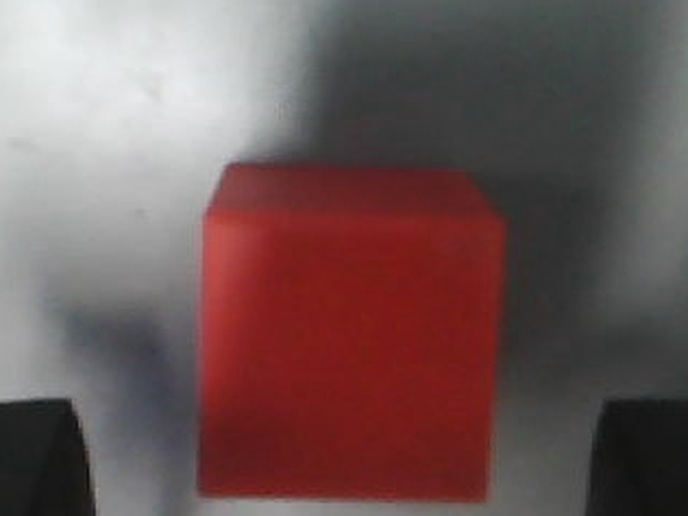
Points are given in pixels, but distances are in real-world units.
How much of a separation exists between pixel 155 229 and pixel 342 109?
0.034m

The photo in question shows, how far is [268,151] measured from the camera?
160 mm

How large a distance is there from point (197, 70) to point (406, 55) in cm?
3.1

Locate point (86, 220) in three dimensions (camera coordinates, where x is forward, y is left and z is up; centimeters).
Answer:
(16.3, 3.9, 0.6)

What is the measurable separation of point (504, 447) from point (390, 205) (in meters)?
0.056

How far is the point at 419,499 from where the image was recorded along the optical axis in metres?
0.134

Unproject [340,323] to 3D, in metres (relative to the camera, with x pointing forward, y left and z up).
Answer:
(0.130, 0.000, -0.008)

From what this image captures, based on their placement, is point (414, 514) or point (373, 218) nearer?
point (373, 218)

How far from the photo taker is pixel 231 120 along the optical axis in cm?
15.9

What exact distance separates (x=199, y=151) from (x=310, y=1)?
0.091 ft

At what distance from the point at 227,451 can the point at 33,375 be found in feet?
0.165

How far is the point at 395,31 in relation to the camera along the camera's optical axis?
15.6 centimetres

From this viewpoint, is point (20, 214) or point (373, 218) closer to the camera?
point (373, 218)

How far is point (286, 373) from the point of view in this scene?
131 mm

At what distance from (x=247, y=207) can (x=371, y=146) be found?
0.116ft

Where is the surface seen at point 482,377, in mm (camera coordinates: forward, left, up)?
(131, -17, -14)

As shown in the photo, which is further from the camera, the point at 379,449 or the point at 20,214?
the point at 20,214

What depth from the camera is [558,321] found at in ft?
0.548

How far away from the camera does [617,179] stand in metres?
0.162

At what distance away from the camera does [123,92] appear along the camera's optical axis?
158 millimetres

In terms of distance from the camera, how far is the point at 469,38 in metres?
0.156
